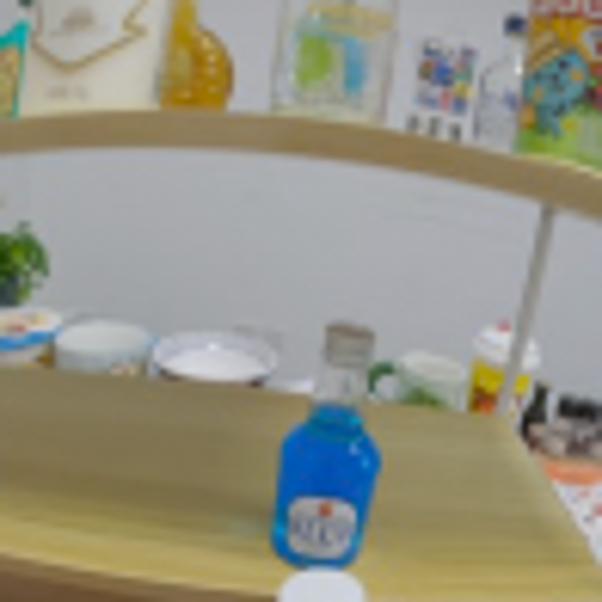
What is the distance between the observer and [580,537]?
0.779 ft

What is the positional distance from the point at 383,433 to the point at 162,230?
5.915ft

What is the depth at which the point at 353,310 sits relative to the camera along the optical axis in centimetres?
207.5

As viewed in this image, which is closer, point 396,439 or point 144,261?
point 396,439

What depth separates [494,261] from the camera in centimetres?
201.4

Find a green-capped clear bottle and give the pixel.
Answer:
(340, 27)

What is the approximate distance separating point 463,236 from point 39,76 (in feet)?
6.482

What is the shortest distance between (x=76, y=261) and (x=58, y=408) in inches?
74.18

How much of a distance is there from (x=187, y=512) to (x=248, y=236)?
1817mm

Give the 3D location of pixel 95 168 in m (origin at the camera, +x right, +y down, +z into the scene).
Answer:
(-0.778, -0.544, 1.935)

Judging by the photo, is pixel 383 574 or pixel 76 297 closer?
pixel 383 574

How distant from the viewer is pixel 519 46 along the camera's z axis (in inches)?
9.92

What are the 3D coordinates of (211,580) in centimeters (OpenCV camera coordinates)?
(-3.6, 10.8, 18.8)

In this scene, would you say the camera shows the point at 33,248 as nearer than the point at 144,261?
Yes

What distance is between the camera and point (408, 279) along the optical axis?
203.9 cm

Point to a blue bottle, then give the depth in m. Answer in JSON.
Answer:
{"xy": [328, 488], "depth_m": 0.188}

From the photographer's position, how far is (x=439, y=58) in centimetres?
180.8

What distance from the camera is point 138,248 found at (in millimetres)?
2019

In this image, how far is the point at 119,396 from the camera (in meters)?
0.340

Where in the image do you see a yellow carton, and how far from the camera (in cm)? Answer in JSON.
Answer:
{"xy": [586, 70], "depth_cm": 15.1}
